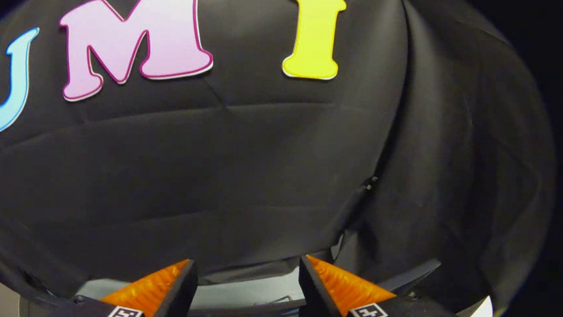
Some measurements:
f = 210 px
Please determine whether the point at (x=226, y=125) is closer to the camera than the point at (x=290, y=144).
Answer: yes
What is the depth value of the point at (x=363, y=91)?
Answer: Maybe 22.3 inches.
Which has more distance from the camera: the point at (x=247, y=195) or the point at (x=340, y=312)?
Answer: the point at (x=247, y=195)
Answer this for the image: the point at (x=324, y=116) closer to the camera than the point at (x=165, y=285)?
Answer: no
what is distance between the point at (x=290, y=144) and the point at (x=226, y=125)
Answer: It's about 7.2 inches.
